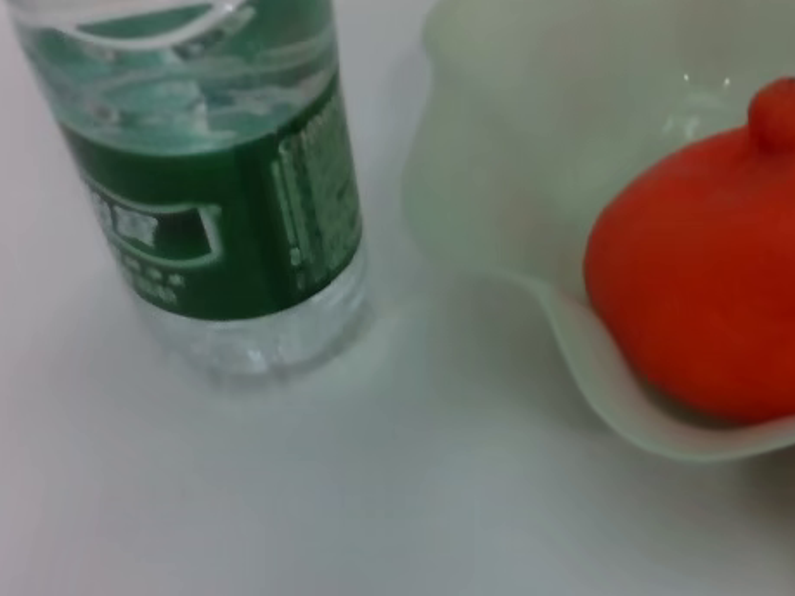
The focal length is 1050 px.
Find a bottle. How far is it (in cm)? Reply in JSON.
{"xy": [180, 47], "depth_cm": 18.8}
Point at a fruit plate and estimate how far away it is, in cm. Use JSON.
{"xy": [589, 51], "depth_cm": 30.9}
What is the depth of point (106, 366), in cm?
27.1
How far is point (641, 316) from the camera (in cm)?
24.0
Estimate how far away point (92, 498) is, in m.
0.249
